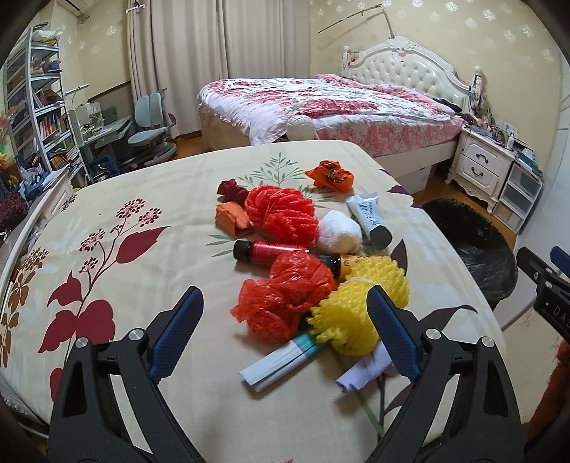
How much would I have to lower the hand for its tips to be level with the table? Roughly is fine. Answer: 51 millimetres.
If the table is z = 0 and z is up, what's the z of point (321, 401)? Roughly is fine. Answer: 0 millimetres.
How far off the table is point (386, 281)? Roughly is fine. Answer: 44 millimetres.
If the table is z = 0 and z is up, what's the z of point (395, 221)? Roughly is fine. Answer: 0 millimetres.
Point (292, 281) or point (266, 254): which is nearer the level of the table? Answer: Point (266, 254).
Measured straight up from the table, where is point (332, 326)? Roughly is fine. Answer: 33 millimetres.
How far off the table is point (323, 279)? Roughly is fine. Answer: 38 millimetres.
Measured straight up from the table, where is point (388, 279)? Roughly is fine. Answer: 43 millimetres.
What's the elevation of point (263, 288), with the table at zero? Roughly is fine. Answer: 37 millimetres.
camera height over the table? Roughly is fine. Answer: 165 millimetres.
